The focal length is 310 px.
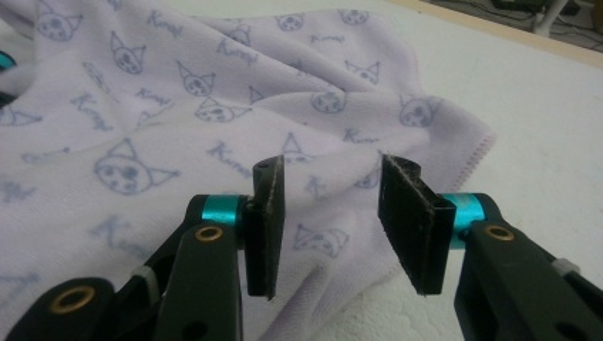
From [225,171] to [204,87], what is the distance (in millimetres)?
76

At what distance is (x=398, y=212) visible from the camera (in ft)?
0.29

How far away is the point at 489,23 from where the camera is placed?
0.34m

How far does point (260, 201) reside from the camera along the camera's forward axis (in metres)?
0.08

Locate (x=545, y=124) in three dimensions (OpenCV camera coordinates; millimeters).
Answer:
(177, -33, 223)

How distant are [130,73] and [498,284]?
0.23 meters

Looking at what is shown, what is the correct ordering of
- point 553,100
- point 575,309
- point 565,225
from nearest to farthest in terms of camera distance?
1. point 575,309
2. point 565,225
3. point 553,100

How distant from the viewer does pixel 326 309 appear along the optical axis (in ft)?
0.41

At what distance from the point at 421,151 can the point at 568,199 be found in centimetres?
9.3

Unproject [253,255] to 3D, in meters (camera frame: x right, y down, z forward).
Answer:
(-0.012, 0.021, 0.076)

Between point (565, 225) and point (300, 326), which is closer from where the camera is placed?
point (300, 326)

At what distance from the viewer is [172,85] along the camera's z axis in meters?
0.21

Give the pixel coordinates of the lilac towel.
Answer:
(212, 107)

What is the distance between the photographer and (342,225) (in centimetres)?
15.6

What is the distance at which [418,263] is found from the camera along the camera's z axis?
3.04 inches

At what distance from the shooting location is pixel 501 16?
1646 millimetres
